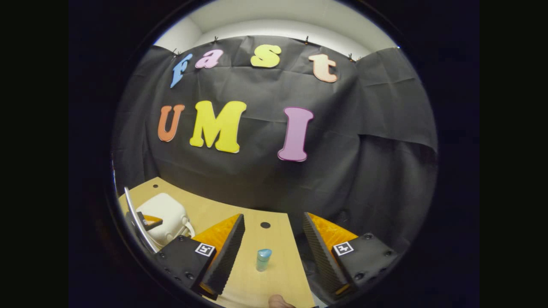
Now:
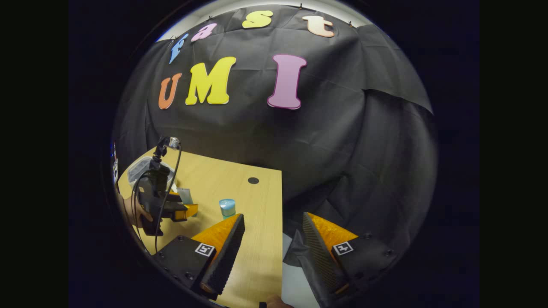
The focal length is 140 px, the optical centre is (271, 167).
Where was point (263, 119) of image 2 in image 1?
[273, 170]
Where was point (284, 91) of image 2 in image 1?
[294, 145]
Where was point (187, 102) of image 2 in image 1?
[192, 142]
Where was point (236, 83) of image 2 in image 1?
[246, 133]
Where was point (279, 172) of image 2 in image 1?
[285, 214]
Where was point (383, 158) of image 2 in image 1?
[377, 194]
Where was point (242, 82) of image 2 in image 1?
[253, 133]
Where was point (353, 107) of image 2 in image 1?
[351, 152]
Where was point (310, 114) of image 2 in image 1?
[314, 163]
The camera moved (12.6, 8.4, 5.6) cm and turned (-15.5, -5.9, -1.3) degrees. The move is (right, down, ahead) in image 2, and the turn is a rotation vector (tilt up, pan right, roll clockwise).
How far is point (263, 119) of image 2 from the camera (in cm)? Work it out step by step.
In image 1: (273, 170)
Lens distortion: too large to triangulate
Depth by eye ≈ 67.7 cm
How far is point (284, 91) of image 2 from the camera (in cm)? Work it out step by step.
In image 1: (294, 145)
Lens distortion: too large to triangulate
Depth by eye ≈ 59.9 cm
